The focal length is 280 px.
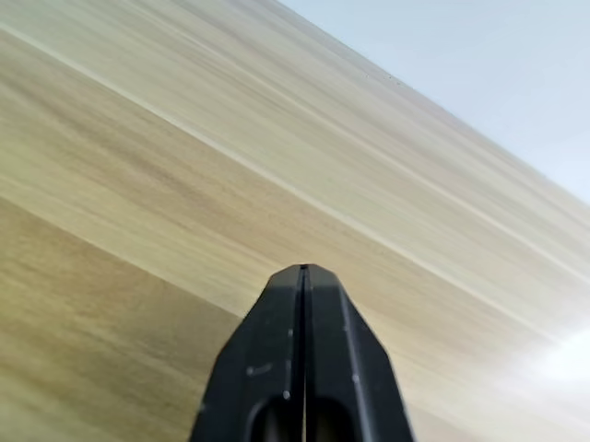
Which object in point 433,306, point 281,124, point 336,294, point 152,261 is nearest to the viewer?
point 336,294

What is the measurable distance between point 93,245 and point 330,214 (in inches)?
4.57

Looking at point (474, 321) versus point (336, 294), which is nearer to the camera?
point (336, 294)

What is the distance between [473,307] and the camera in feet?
0.552

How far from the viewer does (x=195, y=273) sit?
0.373 feet

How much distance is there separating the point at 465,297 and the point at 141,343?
172 mm

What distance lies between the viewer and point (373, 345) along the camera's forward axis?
0.205 feet

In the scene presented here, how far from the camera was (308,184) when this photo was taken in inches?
6.93

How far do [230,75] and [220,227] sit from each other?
0.514 ft

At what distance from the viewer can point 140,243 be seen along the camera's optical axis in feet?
0.371

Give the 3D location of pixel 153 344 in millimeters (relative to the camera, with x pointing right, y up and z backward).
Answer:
(-49, -35, -94)

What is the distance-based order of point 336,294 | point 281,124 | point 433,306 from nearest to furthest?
1. point 336,294
2. point 433,306
3. point 281,124

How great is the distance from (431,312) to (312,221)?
0.268 ft

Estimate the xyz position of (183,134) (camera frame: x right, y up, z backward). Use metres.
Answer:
(-0.066, 0.059, -0.158)

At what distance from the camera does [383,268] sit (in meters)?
0.158

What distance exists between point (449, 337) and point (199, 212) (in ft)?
0.463

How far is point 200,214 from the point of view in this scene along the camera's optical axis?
0.432 feet

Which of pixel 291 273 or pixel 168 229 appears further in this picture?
pixel 168 229

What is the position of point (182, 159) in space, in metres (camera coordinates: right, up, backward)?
(-0.062, 0.042, -0.147)

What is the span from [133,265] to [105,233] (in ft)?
0.060

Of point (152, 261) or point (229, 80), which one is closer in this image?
point (152, 261)

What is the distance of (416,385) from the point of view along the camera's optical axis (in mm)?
119

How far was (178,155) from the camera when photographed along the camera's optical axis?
14.8cm
